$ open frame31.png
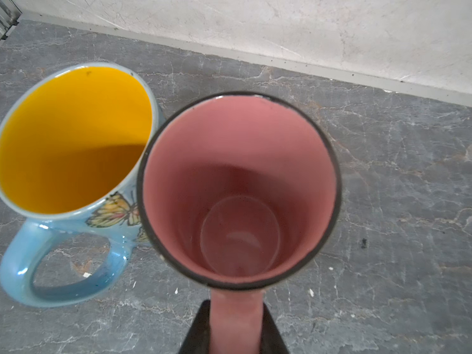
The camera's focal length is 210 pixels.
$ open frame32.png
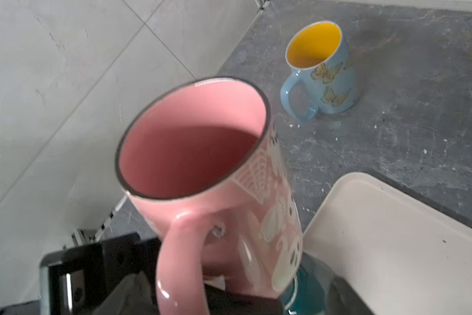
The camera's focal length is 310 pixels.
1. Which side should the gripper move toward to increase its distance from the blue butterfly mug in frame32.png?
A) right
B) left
B)
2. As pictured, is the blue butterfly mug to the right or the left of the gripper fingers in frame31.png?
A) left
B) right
A)
